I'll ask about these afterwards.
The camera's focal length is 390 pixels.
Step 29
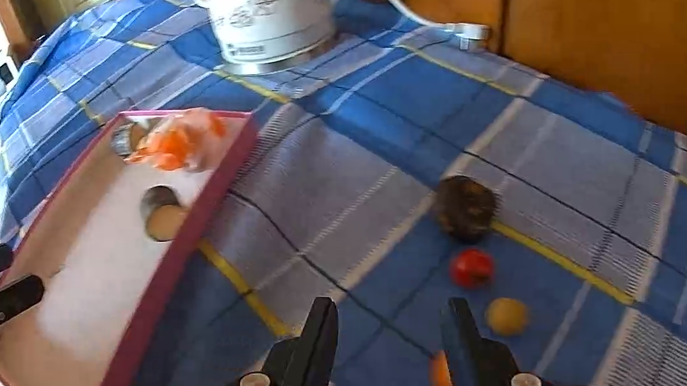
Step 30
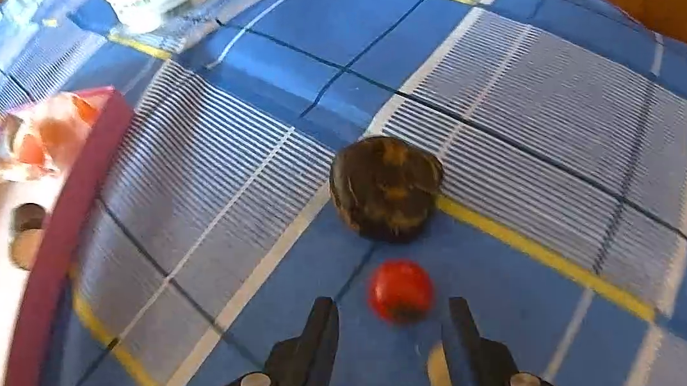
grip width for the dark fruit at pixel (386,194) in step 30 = 4.8 cm
